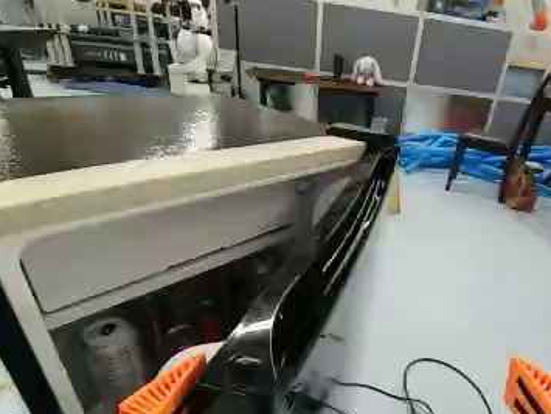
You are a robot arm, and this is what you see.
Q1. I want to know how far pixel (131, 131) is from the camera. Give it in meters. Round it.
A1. Roughly 0.5 meters.

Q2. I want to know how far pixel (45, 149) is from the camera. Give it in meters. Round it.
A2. Roughly 0.4 meters.

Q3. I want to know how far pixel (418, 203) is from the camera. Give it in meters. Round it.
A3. Roughly 2.7 meters.

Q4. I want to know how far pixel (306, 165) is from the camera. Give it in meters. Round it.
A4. Roughly 0.5 meters.

